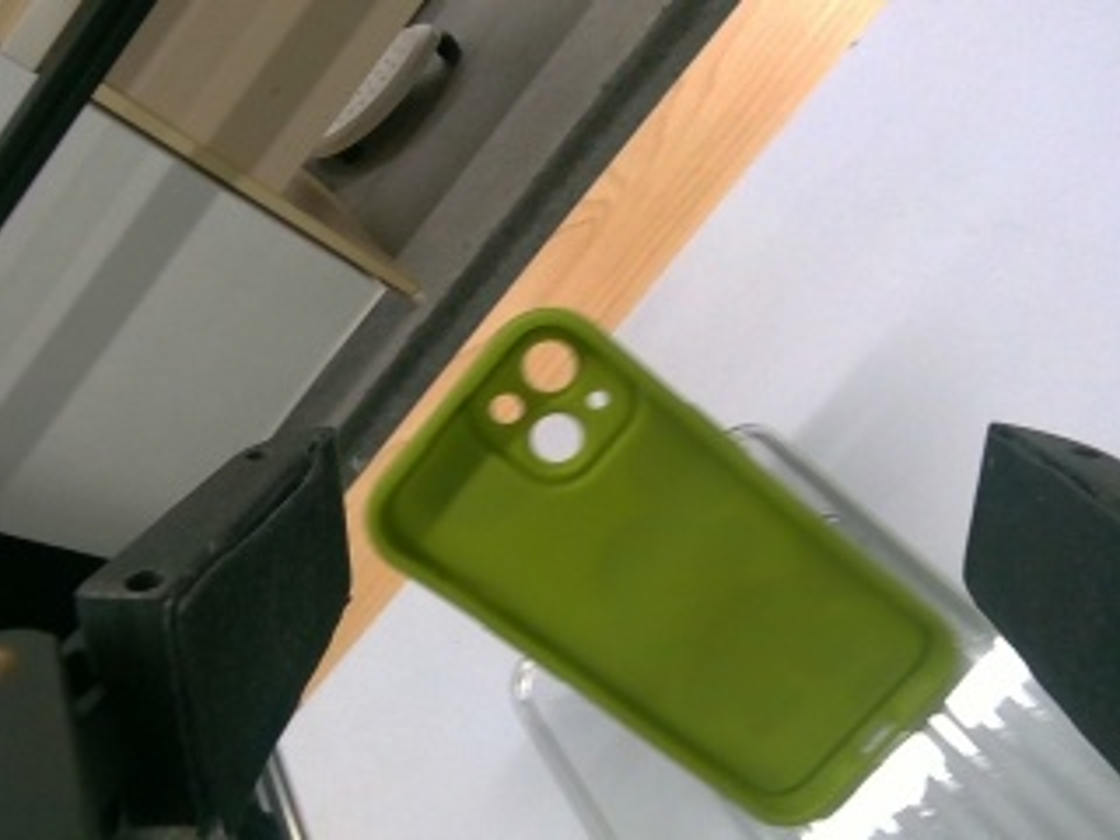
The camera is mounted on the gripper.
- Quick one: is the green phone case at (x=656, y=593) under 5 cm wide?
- No
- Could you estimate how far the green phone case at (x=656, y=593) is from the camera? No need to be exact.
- The camera is 20 cm from the green phone case at (x=656, y=593).
